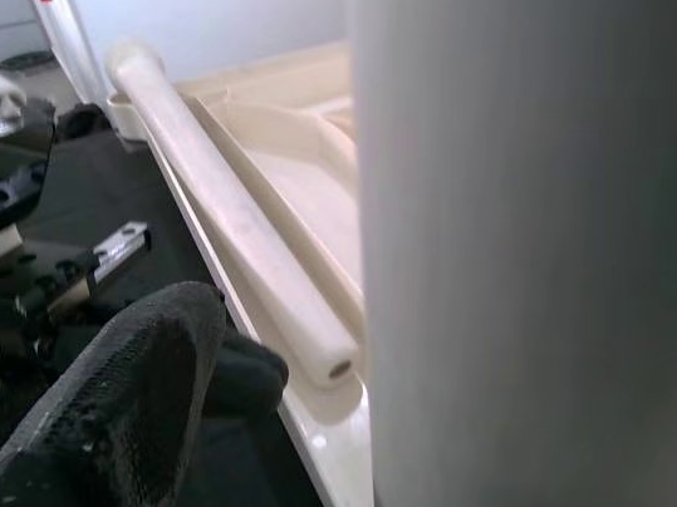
1. The point at <185, 309> — depth?
8.5 centimeters.
2. Need depth of the point at <148, 447> from the camera.
6.7 centimeters.
3. What's the distance between the point at <549, 225> and the point at <185, 309>?
5.8 centimeters.
4. The point at <170, 341> is how far from the point at <119, 326>?
0.8 centimeters.
